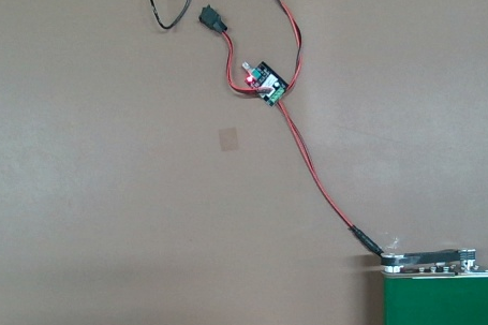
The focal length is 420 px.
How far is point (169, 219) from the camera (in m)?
0.563
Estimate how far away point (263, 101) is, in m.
0.547
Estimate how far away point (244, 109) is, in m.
0.549
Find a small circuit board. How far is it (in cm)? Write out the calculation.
Pixel: (262, 76)
Edge pixels: (247, 63), (280, 97)
Size in the image = √((280 − 247)² + (97 − 63)²) = 47 px
Physical size ≈ 6.3 cm
Depth = focal length × physical size ÷ size in the image = 420 × 6.3 ÷ 47 = 56.3 cm
